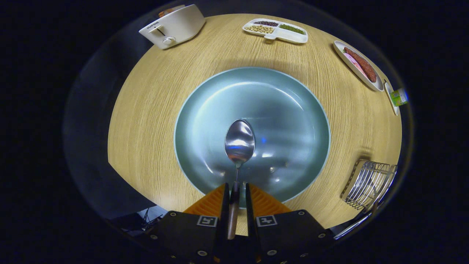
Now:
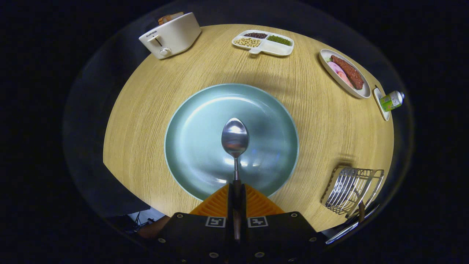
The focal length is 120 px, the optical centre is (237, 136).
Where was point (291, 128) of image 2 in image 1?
[320, 118]
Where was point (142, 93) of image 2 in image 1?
[146, 85]
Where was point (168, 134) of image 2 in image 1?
[178, 126]
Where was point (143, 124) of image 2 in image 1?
[149, 118]
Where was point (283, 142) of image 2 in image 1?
[311, 134]
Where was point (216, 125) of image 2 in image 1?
[233, 114]
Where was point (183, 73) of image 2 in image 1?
[190, 60]
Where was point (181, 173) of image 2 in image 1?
[195, 172]
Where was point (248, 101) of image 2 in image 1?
[270, 86]
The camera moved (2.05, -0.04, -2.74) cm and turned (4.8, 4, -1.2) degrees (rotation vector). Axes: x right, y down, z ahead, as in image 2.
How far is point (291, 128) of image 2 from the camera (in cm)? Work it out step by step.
Match in image 1: (320, 118)
Lens distortion: too large to triangulate
Estimated depth ≈ 16.5 cm
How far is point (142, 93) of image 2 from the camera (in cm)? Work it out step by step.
Match in image 1: (146, 85)
Lens distortion: too large to triangulate
Estimated depth ≈ 24.0 cm
